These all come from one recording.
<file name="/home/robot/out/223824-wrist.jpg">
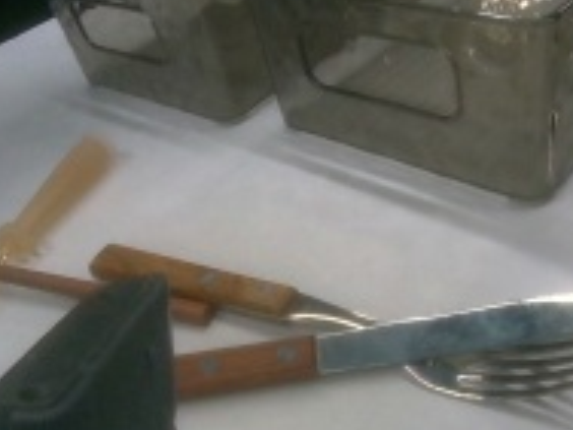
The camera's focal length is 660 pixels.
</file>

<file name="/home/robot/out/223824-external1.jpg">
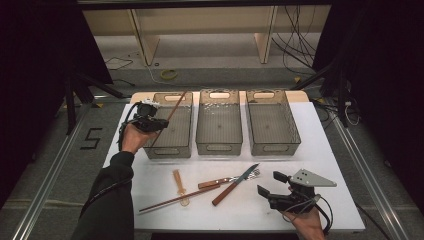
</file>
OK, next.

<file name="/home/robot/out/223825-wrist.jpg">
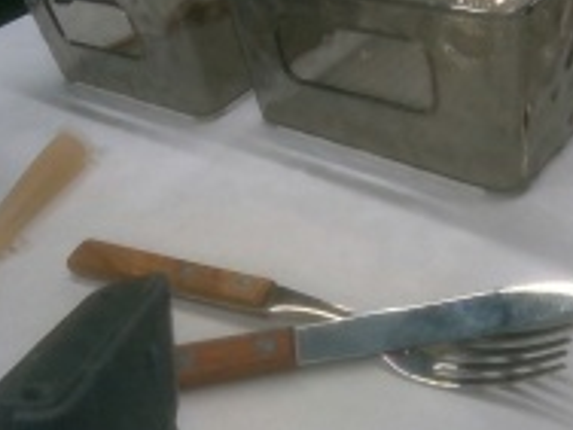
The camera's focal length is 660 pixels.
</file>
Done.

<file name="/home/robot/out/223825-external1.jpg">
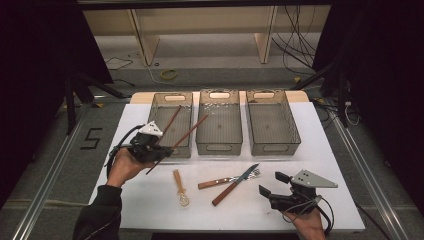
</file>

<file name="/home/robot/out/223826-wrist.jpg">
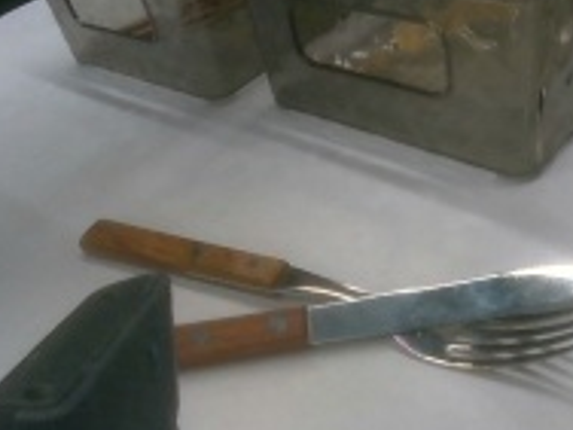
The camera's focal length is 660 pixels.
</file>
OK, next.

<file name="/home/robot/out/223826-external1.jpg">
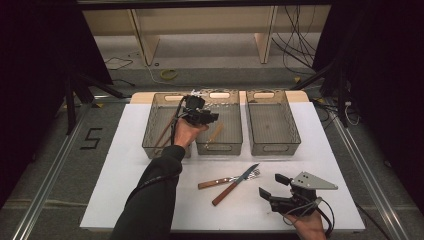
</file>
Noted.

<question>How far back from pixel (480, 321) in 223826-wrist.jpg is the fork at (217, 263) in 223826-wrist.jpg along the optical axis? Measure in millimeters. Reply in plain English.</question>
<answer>The fork at (217, 263) in 223826-wrist.jpg is farther by 40 mm.</answer>
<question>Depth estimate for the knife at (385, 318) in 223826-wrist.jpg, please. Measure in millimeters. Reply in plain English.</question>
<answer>Estimated at 214 mm.</answer>
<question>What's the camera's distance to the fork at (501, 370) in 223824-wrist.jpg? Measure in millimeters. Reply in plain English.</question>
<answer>Approximately 199 mm.</answer>
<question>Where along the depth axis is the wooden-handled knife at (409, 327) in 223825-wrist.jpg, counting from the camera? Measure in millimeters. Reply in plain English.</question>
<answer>Estimated at 212 mm.</answer>
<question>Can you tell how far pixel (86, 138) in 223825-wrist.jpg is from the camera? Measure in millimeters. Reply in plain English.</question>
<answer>It's roughly 383 mm from the lens.</answer>
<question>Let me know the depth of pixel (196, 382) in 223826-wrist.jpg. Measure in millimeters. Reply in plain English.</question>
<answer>Depth: 220 mm.</answer>
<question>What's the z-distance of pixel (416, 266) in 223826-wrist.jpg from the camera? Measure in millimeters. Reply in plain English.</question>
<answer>239 mm, roughly.</answer>
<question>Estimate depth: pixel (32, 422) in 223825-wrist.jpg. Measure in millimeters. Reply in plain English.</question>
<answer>About 63 mm.</answer>
